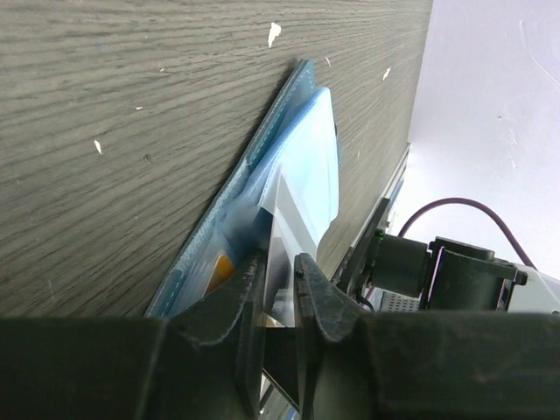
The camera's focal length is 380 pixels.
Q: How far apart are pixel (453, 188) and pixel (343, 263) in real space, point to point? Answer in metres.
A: 0.401 metres.
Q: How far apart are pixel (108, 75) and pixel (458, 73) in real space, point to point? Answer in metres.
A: 0.609 metres.
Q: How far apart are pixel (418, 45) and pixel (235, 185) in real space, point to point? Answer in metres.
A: 0.473 metres.
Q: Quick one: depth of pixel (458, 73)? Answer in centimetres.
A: 57.0 centimetres.
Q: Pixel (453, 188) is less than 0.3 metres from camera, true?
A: No.
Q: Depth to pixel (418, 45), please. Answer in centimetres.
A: 49.9 centimetres.
